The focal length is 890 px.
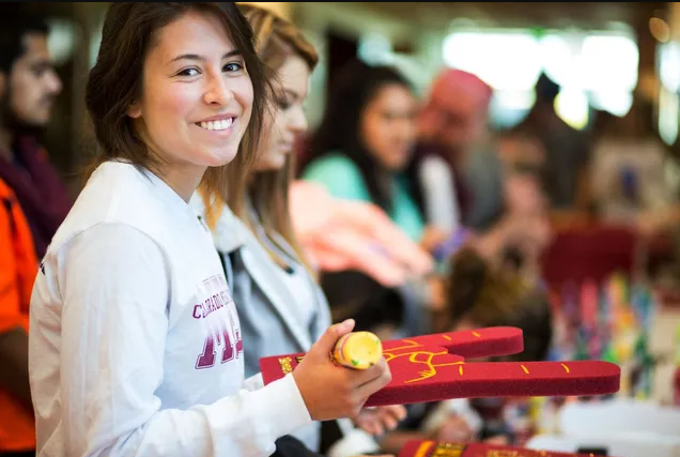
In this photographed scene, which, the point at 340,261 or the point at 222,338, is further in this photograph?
the point at 340,261

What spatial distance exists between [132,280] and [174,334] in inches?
4.0

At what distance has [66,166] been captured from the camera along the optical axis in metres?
5.40

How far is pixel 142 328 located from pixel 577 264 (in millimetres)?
4255

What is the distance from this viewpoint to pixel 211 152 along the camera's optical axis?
113 centimetres

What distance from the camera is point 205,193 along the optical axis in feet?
4.50

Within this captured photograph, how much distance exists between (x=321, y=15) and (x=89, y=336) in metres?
6.69

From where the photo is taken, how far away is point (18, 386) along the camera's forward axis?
1556 mm

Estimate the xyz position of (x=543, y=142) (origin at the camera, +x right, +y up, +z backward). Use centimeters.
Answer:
(130, 55, -568)

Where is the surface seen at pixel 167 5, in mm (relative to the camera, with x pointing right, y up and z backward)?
(-217, 280, -1118)

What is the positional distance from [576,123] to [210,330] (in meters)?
6.19

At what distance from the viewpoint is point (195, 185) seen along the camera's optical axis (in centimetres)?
120

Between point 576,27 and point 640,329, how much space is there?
6487mm

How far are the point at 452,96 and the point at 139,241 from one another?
3.55 meters

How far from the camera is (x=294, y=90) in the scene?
5.56 ft

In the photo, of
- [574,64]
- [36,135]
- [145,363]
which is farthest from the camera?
[574,64]

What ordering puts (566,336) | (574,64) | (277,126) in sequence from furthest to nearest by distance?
(574,64), (566,336), (277,126)

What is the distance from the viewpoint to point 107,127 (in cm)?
115

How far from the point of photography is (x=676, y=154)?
6664 mm

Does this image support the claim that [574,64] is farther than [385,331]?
Yes

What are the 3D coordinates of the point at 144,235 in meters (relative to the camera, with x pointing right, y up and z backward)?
(-0.22, -0.01, -1.02)

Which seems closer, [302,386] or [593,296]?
[302,386]

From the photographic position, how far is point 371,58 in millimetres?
3871
